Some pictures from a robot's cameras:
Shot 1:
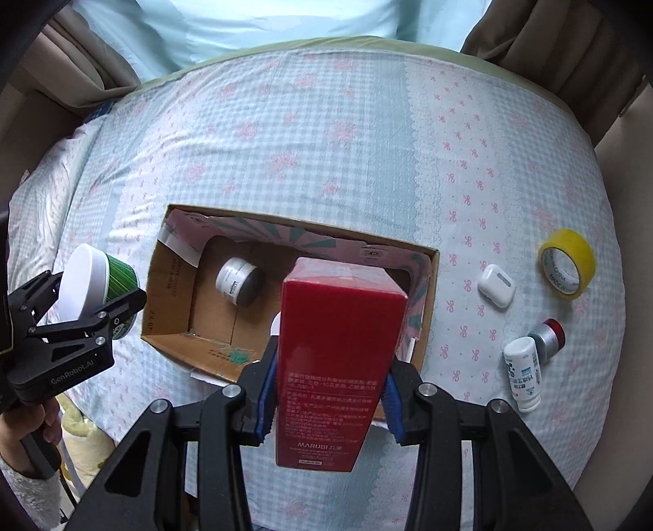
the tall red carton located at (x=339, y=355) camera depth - 0.089 metres
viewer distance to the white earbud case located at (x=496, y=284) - 0.276 metres
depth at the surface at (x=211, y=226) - 0.304 metres
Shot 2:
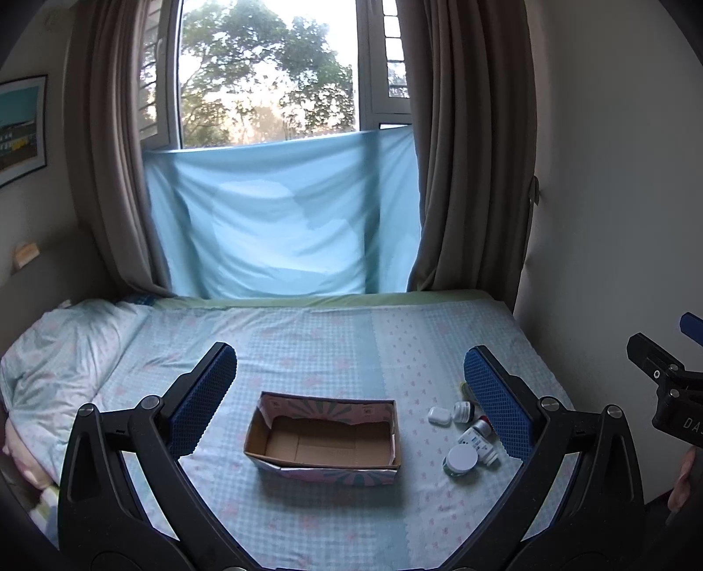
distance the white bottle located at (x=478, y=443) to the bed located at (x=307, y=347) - 0.585 metres
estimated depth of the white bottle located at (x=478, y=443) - 0.469 metres
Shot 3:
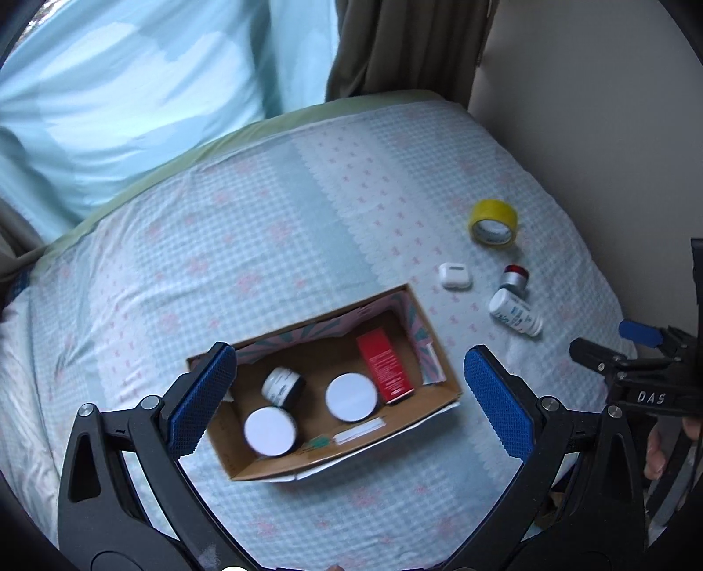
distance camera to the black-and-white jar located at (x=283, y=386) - 0.331 metres
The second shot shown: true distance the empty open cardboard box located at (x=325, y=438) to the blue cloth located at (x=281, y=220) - 0.911 metres
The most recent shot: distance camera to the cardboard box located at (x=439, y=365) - 0.325 metres
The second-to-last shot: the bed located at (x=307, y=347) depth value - 0.842 metres
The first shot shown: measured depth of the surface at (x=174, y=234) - 0.275 metres
